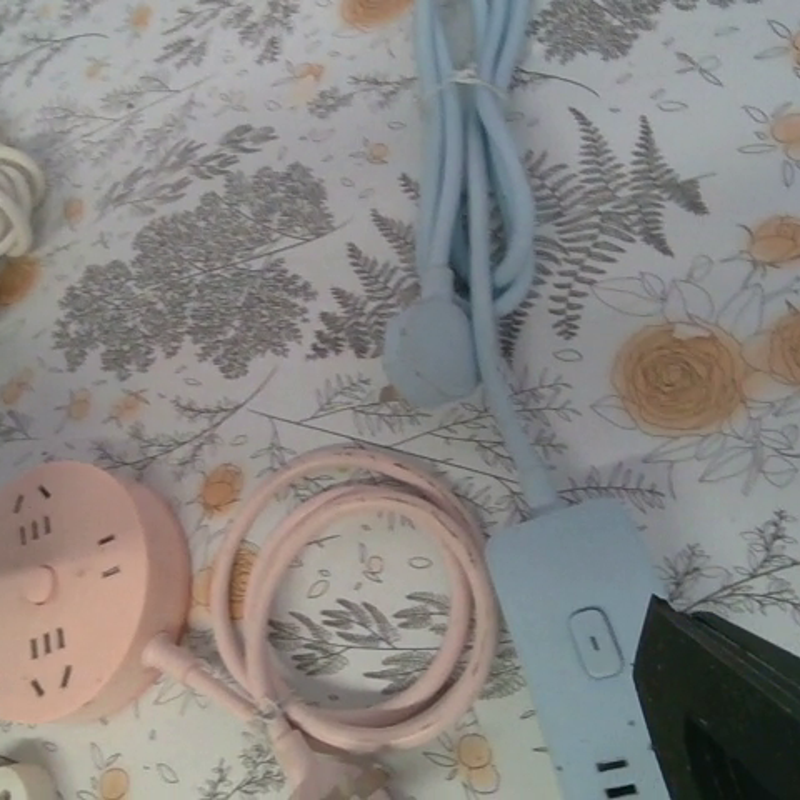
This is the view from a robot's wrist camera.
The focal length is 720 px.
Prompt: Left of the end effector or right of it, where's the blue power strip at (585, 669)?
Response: right

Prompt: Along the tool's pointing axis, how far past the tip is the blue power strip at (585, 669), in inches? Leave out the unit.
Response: 3.0

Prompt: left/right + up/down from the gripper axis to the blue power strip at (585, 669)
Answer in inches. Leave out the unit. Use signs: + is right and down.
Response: (2.8, 3.0)

